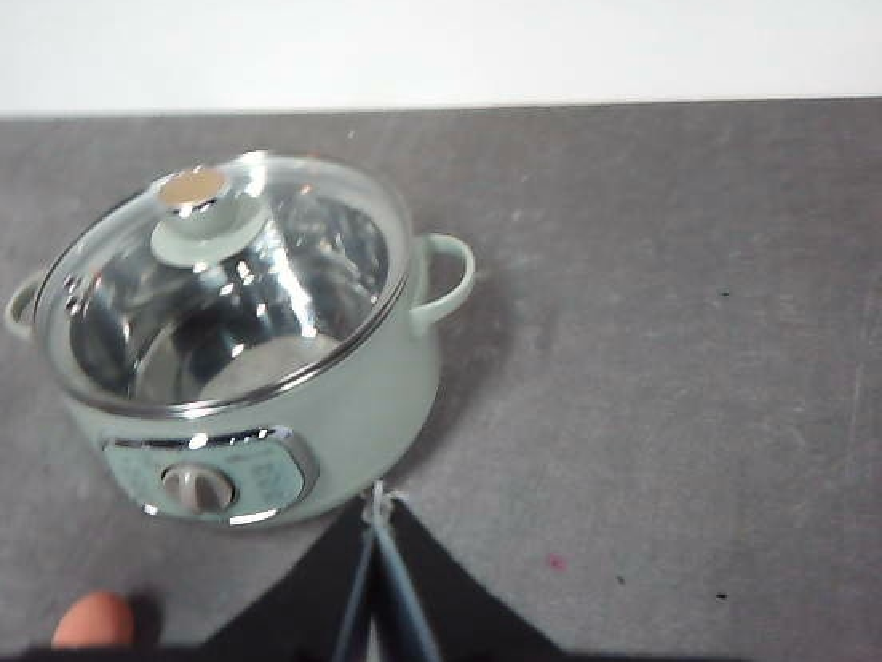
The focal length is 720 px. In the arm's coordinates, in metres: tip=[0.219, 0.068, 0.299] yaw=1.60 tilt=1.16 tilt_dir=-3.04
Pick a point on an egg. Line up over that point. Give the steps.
Egg: pixel (99, 621)
Spot straight below the gripper: below the image
Error right in the image ≈ -0.199 m
Error up in the image ≈ 0.115 m
Image right, in the arm's axes = (cos(yaw), sin(yaw)) = (cos(1.60), sin(1.60)) = (-0.029, 1.000)
Image up, in the arm's axes = (-sin(yaw), cos(yaw)) = (-1.000, -0.029)
Move = error right × image right + error up × image up = -0.199 × (-0.029, 1.000) + 0.115 × (-1.000, -0.029) = (-0.109, -0.202) m
New position = tip + move = (0.219, 0.068) + (-0.109, -0.202) = (0.110, -0.134) m
Distance to move = √((-0.109)² + (-0.202)²) = 0.230 m
Lined up to begin with (within 0.02 m)? 0.230 ≥ 0.02, so no
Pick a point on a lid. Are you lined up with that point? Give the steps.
Lid: pixel (155, 285)
Spot straight below the gripper: below the image
Error right in the image ≈ -0.195 m
Error up in the image ≈ 0.340 m
Image right, in the arm's axes = (cos(yaw), sin(yaw)) = (cos(1.60), sin(1.60)) = (-0.029, 1.000)
Image up, in the arm's axes = (-sin(yaw), cos(yaw)) = (-1.000, -0.029)
Move = error right × image right + error up × image up = -0.195 × (-0.029, 1.000) + 0.340 × (-1.000, -0.029) = (-0.334, -0.205) m
New position = tip + move = (0.219, 0.068) + (-0.334, -0.205) = (-0.115, -0.137) m
Distance to move = √((-0.334)² + (-0.205)²) = 0.392 m
Lined up (within 0.02 m)? 0.392 ≥ 0.02, so no
